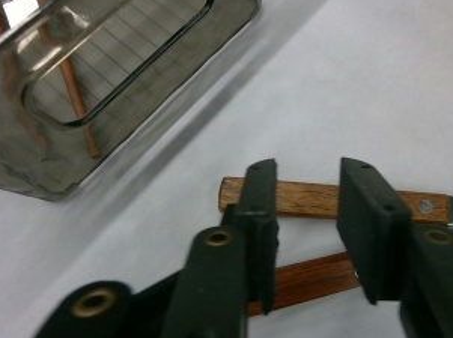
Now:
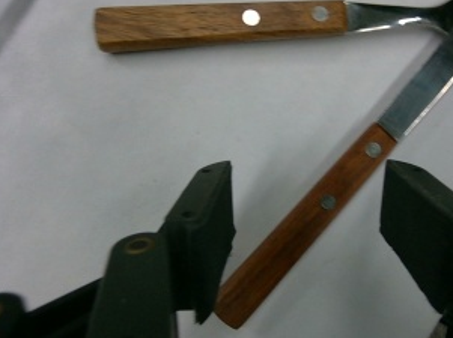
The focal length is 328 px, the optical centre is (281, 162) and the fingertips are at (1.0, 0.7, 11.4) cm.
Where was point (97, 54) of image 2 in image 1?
[214, 213]
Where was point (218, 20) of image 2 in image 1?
[331, 201]
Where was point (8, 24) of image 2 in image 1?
[146, 178]
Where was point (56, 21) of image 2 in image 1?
[185, 180]
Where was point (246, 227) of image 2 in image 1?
out of view
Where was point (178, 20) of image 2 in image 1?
[294, 196]
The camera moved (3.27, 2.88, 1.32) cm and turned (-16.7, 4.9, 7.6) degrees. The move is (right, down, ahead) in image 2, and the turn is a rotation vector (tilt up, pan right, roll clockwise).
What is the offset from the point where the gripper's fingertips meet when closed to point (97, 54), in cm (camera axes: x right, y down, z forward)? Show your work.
Same point in image 1: (214, 213)
Lens distortion: small
With the camera's turn undone = (214, 213) rotated by (16.7, -4.9, -7.6) degrees = (186, 127)
Shift in x = 186 - 97 = 89 px
Pixels from centre = 186 - 281 = -95 px
Depth = (focal length * move right - pixels from centre * move ahead) / shift = (328 * 3.27 - (-95) * 1.32) / 89 = (1072.56 - (-125.4)) / 89 = 1197.96 / 89 = 13.5 cm
Right of the camera = (x - centre x) * depth / focal length = (97 - 281) * 13.5 / 328 = -7.6 cm
Down from the camera = (y - centre y) * depth / focal length = (54 - 162) * 13.5 / 328 = -4.4 cm
From the fingertips = (right, down, depth) - fingertips = (-7.6, -4.4, 13.5) - (1.0, 0.7, 11.4) = (-8.6, -5.1, 2.1) cm
If I closed now, would that point be between the fingertips? no
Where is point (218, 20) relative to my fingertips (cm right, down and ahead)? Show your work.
Same point in image 1: (331, 201)
Lens distortion: small
With the camera's turn undone = (331, 201) rotated by (16.7, -4.9, -7.6) degrees = (301, 100)
Shift in x = 301 - 218 = 83 px
Pixels from centre = 301 - 281 = 20 px
Depth = (focal length * move right - pixels from centre * move ahead) / shift = (328 * 3.27 - 20 * 1.32) / 83 = (1072.56 - 26.4) / 83 = 1046.16 / 83 = 12.6 cm
Right of the camera = (x - centre x) * depth / focal length = (218 - 281) * 12.6 / 328 = -2.4 cm
Down from the camera = (y - centre y) * depth / focal length = (20 - 162) * 12.6 / 328 = -5.5 cm
From the fingertips = (right, down, depth) - fingertips = (-2.4, -5.5, 12.6) - (1.0, 0.7, 11.4) = (-3.4, -6.2, 1.2) cm
If I closed now, would that point be between the fingertips? no
